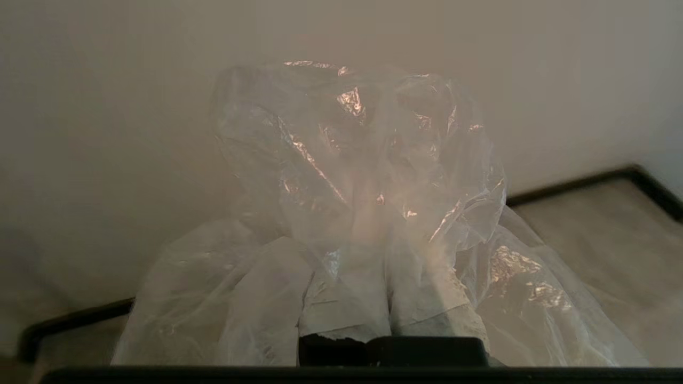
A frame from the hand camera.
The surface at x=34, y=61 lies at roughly 0.406 meters from the camera.
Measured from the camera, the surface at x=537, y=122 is 0.729 meters away.
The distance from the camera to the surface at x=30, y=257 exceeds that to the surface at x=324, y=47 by 0.131 meters.
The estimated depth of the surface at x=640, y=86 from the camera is 0.735 meters.
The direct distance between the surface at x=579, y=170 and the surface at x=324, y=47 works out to 0.794 meters.
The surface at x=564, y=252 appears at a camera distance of 0.844 meters.
